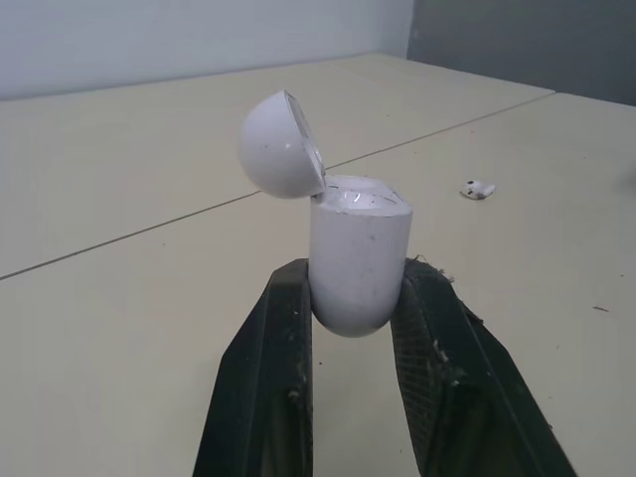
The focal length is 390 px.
**What's the length of the vector from the spot at pixel x=318, y=171 to the earbud case located at x=359, y=258? No need to be exact. Reply in plain English.**
Around 18 mm, point to point.

**Tell me the distance between the camera and the spot at pixel x=334, y=267. No need to be exact. Reply in plain English.**
It's about 77 mm away.

**What's the straight distance from the spot at pixel x=334, y=267 over to the spot at pixel x=387, y=298? No need to be exact. Reply in plain English.**
Around 13 mm, point to point.

**how far away is the earbud case located at x=359, y=258 from the camera in this shot
No need to be exact. Reply in plain English.**
Approximately 75 mm.

